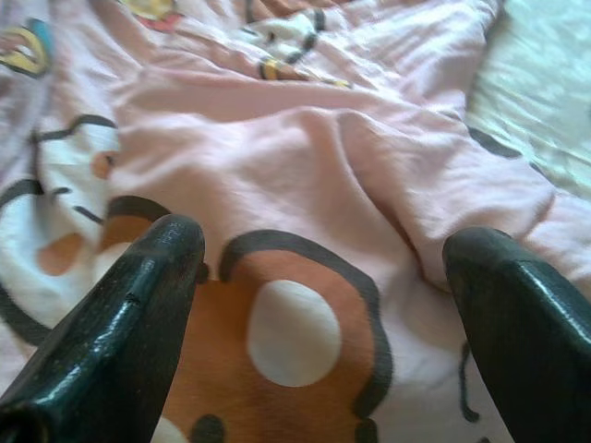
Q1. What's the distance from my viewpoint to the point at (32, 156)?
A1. Depth: 250 mm.

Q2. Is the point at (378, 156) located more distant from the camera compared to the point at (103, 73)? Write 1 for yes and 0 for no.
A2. 0

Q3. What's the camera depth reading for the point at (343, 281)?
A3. The point at (343, 281) sits about 160 mm away.

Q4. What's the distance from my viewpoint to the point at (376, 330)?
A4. Close to 153 mm.

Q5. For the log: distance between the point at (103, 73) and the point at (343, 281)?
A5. Looks like 281 mm.

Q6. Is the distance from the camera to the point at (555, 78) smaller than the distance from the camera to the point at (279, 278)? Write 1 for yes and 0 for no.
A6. 0

